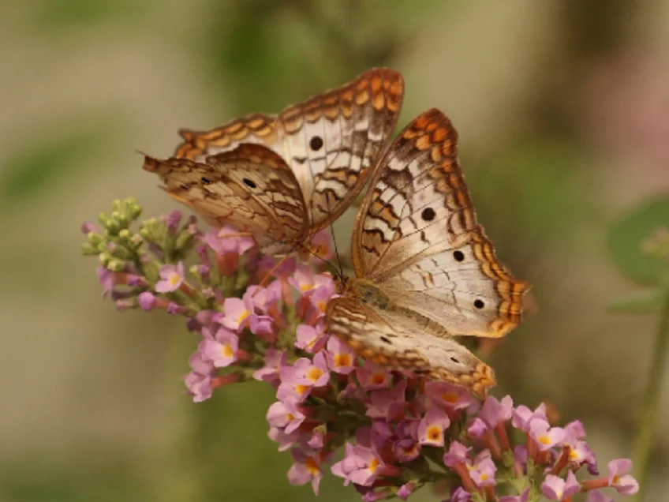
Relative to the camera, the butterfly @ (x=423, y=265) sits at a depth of 232 mm.
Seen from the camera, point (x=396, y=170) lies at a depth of 223 mm.
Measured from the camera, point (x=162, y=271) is 218 mm away.
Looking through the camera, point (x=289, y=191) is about 218 mm away.
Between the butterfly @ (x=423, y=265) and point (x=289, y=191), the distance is 32 mm.
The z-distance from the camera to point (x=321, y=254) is 233 mm.
